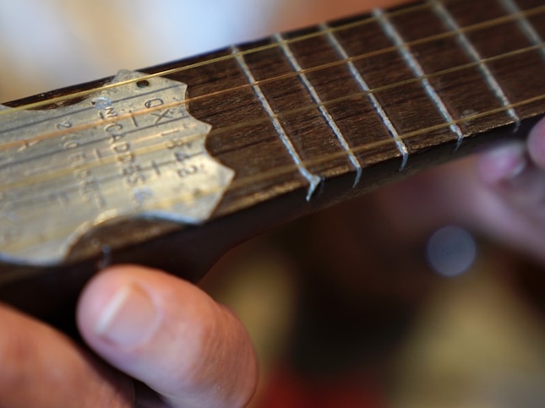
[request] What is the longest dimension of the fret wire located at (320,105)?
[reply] The longest side of the fret wire located at (320,105) is approximately 3.4 centimetres.
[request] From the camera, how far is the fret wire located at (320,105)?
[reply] The fret wire located at (320,105) lies at roughly 17.0 centimetres from the camera.
